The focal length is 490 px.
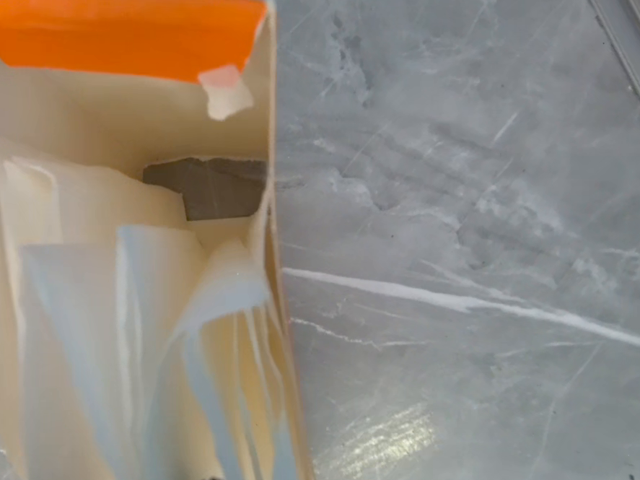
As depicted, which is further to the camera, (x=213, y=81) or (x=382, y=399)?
(x=382, y=399)

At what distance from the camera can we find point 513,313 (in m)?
0.216

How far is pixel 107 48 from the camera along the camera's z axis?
76mm

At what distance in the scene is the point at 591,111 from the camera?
0.224 meters

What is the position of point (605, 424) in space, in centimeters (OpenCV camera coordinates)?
(10.1, 6.4, 22.0)

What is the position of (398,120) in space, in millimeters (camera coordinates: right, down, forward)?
(29, -45, 212)

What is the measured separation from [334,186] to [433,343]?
6.9 centimetres

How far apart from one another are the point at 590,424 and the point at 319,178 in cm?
13.3

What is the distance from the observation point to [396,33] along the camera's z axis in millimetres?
213

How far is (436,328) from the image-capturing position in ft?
0.692

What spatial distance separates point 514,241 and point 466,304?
30 millimetres

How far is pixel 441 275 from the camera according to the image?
0.212 metres

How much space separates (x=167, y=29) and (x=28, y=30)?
0.076ft

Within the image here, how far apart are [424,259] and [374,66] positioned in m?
0.076

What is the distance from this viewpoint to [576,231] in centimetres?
22.1

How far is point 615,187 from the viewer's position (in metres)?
0.224

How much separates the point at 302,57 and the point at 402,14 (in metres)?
0.043

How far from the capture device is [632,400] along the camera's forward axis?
222 mm

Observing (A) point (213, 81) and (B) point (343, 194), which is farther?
(B) point (343, 194)

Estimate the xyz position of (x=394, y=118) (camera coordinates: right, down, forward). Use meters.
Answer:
(0.027, -0.047, 0.211)
